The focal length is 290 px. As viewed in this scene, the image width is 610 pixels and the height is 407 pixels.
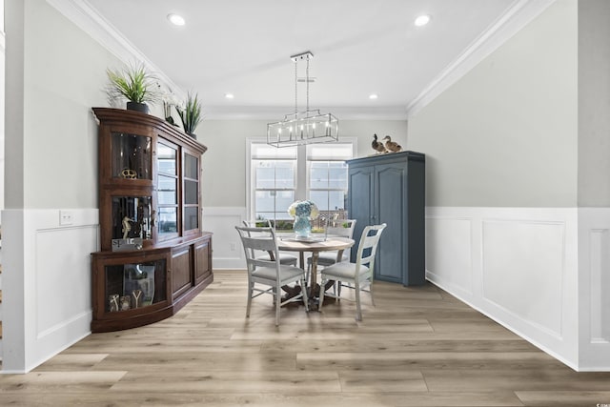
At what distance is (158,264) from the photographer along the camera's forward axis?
2.82 m

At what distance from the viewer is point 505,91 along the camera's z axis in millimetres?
2646

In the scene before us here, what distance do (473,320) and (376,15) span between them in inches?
115

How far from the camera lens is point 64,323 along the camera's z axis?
7.35ft

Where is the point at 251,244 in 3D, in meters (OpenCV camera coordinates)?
(-0.52, 0.39, 2.79)

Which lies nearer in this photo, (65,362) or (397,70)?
(65,362)

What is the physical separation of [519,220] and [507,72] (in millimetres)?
1337

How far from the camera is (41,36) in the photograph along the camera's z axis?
2.06 metres

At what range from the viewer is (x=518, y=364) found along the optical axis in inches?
79.3

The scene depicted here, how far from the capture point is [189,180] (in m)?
3.72

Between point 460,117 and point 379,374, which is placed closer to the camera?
point 379,374

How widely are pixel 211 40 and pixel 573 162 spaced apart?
10.5 ft

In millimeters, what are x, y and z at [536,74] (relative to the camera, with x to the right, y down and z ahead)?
(1843, -1026, 2307)

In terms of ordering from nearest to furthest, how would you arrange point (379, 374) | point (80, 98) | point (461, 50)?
point (379, 374)
point (80, 98)
point (461, 50)

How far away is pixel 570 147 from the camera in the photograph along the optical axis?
2.02 m

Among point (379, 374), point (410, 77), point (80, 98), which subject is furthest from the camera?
point (410, 77)

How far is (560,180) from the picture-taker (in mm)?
2092

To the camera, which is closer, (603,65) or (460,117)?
(603,65)

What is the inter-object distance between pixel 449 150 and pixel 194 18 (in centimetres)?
313

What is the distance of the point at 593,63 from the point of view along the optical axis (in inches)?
77.4

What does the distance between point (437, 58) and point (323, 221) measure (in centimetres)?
285

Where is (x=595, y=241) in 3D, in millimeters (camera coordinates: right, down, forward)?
(1964, 258, 1958)

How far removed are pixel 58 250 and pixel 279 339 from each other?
1837 mm
